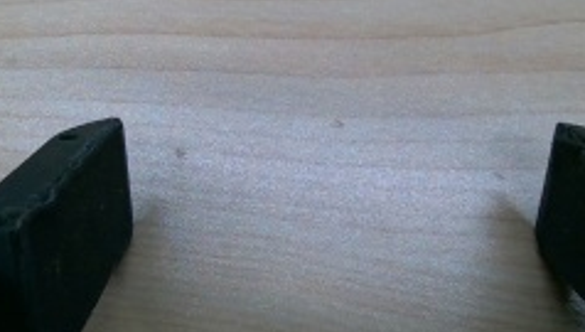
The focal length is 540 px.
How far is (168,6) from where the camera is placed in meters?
0.124

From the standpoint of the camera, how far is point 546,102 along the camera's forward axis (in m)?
0.115

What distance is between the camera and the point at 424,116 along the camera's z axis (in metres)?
0.113

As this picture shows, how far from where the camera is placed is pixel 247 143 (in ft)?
0.360

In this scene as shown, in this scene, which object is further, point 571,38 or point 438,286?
point 571,38

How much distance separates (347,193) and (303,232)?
0.012m

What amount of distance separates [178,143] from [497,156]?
6.5 cm

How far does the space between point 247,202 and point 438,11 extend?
0.213 feet

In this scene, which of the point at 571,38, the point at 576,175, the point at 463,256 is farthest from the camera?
the point at 571,38

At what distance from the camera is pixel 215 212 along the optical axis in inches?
4.08

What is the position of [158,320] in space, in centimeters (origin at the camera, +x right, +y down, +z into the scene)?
(-2.4, 2.7, 9.5)

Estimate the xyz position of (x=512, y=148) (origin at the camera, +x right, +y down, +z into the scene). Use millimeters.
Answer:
(45, -4, 110)

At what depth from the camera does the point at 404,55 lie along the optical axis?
4.69 inches

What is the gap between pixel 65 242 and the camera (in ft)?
0.227

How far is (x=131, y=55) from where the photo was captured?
11.8 centimetres

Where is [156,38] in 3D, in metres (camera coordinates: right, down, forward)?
(-0.031, -0.029, 0.120)

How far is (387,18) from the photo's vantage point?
123 millimetres

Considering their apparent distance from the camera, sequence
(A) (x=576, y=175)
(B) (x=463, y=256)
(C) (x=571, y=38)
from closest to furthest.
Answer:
(A) (x=576, y=175) < (B) (x=463, y=256) < (C) (x=571, y=38)

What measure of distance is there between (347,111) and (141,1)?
5.6 centimetres

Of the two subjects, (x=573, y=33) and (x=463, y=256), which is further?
(x=573, y=33)

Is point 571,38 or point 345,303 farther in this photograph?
point 571,38
